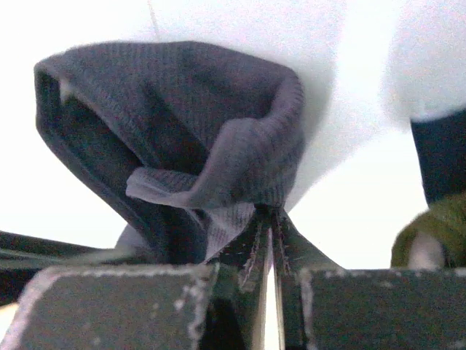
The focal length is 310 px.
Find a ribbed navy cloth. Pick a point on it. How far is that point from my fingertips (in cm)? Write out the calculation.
Where the fingertips would meet: at (270, 212), depth ≈ 14.9 cm
Ribbed navy cloth: at (170, 123), depth ≈ 11.8 cm
Forward = object depth - fingertip depth = 11.8 - 14.9 = -3.1 cm
Right of the fingertips ≈ -3.8 cm
Down from the fingertips ≈ -3.7 cm
Distance = sqrt(forward^2 + right^2 + down^2) = sqrt((-3.1)^2 + (-3.8)^2 + (-3.7)^2) = 6.1 cm
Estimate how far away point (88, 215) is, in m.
0.239
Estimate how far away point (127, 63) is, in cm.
10.6
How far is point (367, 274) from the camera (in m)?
0.034
